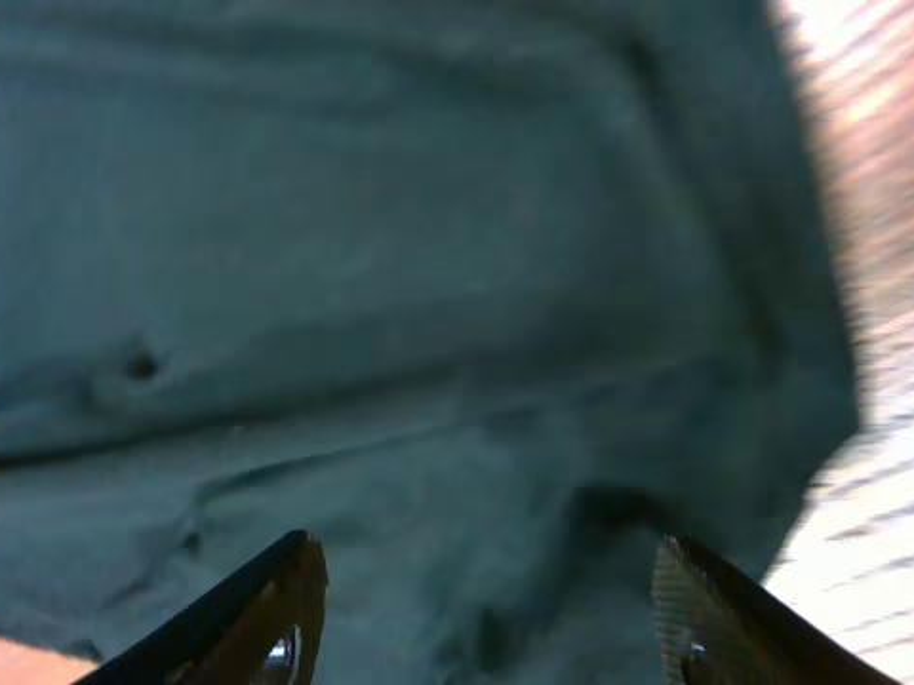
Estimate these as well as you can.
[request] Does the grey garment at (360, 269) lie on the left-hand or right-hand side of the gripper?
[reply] left
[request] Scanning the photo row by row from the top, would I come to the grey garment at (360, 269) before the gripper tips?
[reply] yes
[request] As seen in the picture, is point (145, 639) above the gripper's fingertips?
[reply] no
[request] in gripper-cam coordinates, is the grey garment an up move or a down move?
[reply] up
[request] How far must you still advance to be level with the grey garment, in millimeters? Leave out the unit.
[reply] 105
